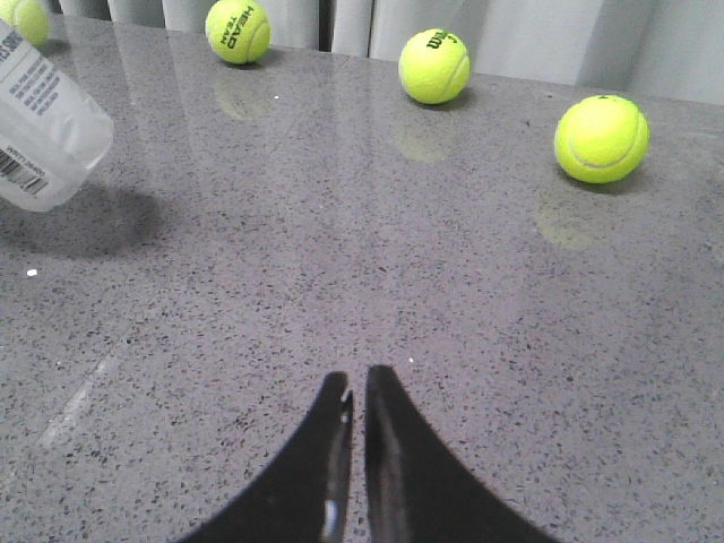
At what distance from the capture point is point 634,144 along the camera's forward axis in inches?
16.41

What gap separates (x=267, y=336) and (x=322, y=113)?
291 millimetres

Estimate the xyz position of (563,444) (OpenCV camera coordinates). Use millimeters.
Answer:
(93, 87, 263)

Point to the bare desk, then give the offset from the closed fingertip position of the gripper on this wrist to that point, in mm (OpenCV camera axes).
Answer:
(339, 283), offset (-17, -17, 228)

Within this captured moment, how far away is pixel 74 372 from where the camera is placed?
28.8cm

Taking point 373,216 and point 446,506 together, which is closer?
point 446,506

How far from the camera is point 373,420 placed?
0.303 feet

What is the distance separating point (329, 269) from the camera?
0.356 meters

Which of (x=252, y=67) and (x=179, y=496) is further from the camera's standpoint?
(x=252, y=67)

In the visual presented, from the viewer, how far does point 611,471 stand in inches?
9.97

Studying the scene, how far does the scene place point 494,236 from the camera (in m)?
0.388

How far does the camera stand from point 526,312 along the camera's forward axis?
1.085 ft

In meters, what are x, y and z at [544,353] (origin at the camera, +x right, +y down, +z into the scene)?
(0.098, 0.052, 0.306)

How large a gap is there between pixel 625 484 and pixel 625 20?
0.497 m

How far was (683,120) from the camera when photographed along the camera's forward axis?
0.545m

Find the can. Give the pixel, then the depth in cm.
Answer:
(40, 136), 29.7 cm

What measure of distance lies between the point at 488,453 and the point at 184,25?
64.7cm

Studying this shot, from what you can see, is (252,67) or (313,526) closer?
(313,526)

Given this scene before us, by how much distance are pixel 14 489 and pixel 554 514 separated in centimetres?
23.1
